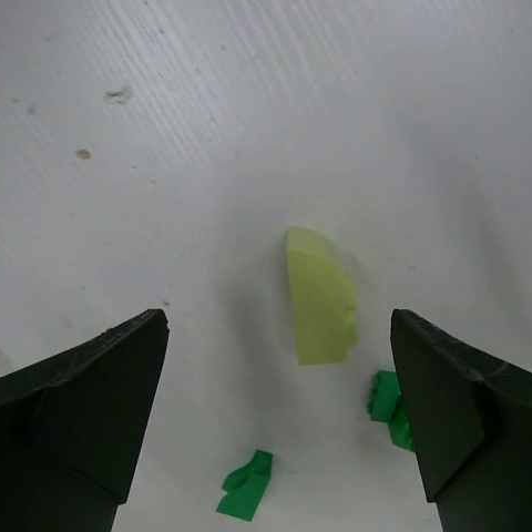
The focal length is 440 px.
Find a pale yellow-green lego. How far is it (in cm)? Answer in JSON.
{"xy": [323, 288], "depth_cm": 15.6}
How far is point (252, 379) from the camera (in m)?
0.21
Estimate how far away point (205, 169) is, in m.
0.17
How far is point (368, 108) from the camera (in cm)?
16.3
